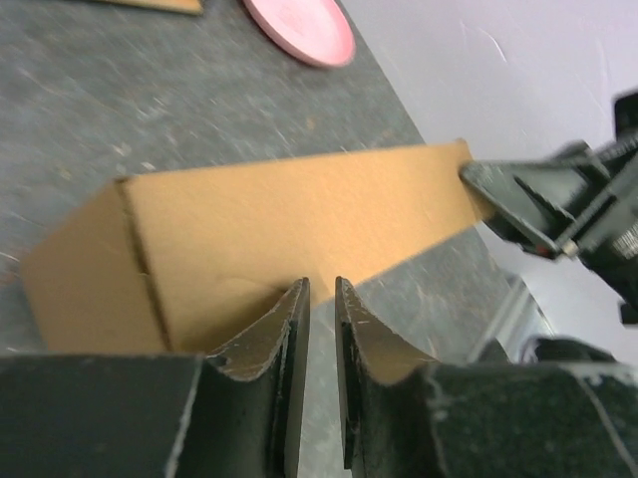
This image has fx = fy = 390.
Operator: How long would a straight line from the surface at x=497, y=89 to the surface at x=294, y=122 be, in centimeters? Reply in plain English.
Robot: Roughly 36.7 centimetres in a straight line.
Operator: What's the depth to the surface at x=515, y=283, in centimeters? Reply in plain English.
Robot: 70.1 centimetres.
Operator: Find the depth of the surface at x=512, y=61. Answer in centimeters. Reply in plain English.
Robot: Around 60.7 centimetres.
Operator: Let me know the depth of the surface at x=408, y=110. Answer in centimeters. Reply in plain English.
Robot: 72.6 centimetres from the camera.
